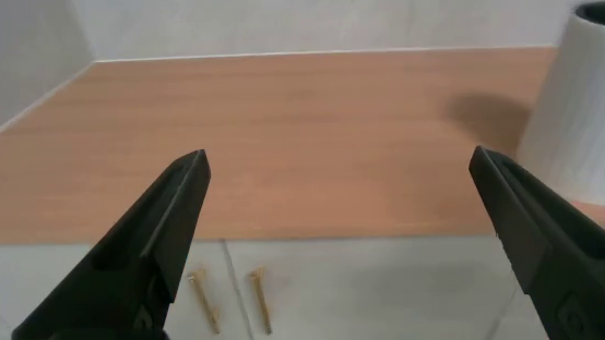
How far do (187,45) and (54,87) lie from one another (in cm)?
30.2

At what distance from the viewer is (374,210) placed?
42.4 cm

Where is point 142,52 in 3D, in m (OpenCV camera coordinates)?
(-0.398, -0.292, 0.903)

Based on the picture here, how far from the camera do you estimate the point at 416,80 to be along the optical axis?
2.388 feet

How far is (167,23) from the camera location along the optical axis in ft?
2.81

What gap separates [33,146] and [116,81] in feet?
0.86

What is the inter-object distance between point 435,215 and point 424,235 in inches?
1.12

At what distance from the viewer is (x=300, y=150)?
53.7cm

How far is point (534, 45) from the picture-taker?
0.86 m

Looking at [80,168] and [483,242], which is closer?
[483,242]

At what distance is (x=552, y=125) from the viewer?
0.40 meters

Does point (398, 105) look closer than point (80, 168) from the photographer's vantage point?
No

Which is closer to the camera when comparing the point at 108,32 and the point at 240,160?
the point at 240,160

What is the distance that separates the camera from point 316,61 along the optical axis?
0.84 meters

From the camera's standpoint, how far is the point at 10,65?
2.242 ft

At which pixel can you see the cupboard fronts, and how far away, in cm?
(348, 291), 50.2 cm

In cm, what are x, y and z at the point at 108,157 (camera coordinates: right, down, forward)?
(-29.7, -1.9, 55.6)

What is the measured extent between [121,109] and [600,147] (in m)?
0.74
